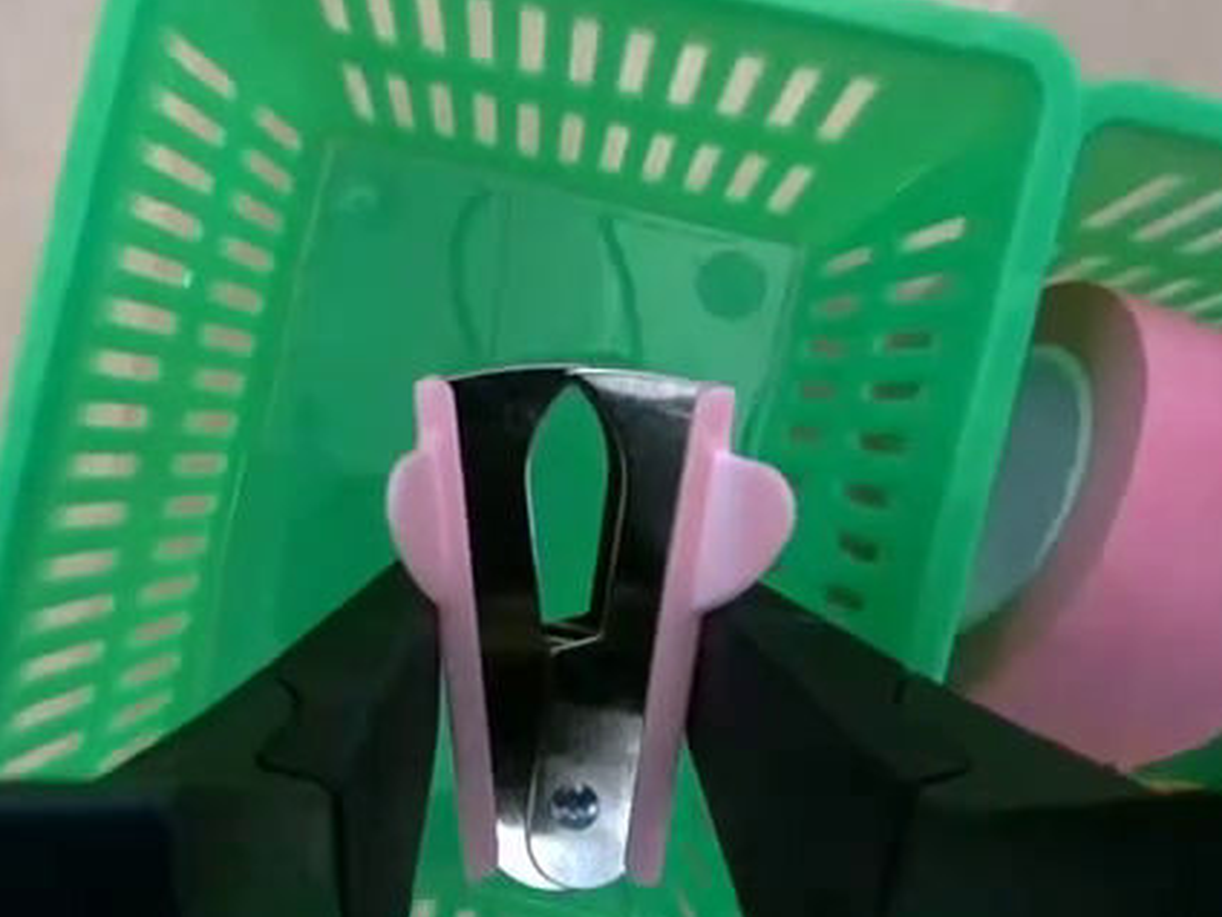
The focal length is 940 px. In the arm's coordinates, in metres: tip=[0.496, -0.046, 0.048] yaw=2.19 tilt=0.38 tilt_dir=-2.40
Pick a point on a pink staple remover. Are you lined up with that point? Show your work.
Pink staple remover: pixel (569, 687)
Spot straight below the gripper: (569, 599)
Gap right in the picture ≈ -0.001 m
Gap up in the picture ≈ -0.007 m
Picture right, in the arm's axes = (cos(yaw), sin(yaw)) = (cos(2.19), sin(2.19)) = (-0.580, 0.814)
Picture up, in the arm's axes = (-sin(yaw), cos(yaw)) = (-0.814, -0.580)
Move = gap right × picture right + gap up × picture up = -0.001 × (-0.580, 0.814) + (-0.007) × (-0.814, -0.580) = (0.006, 0.003) m
Goal = tip + move = (0.496, -0.046) + (0.006, 0.003) = (0.502, -0.043) m
Length of the move = √(0.006² + 0.003²) = 0.007 m
Lined up (within 0.02 m)? 0.007 < 0.02, so yes
